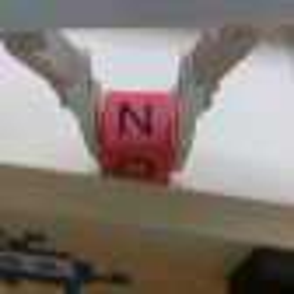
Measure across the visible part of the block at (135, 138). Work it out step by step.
Real size ≈ 3.3 cm
Edges: (103, 138), (169, 138)
Apparent size = 169 − 103 = 66 px
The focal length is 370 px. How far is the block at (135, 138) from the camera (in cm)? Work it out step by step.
Distance from the camera = focal length × real size / apparent size = 370 × 3.3 / 66 = 18.5 cm
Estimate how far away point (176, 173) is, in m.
0.21
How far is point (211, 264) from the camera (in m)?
0.14
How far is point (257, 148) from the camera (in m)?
0.22
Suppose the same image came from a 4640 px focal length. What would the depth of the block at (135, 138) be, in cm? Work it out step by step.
Distance from the camera = focal length × real size / apparent size = 4640 × 3.3 / 66 = 232.0 cm
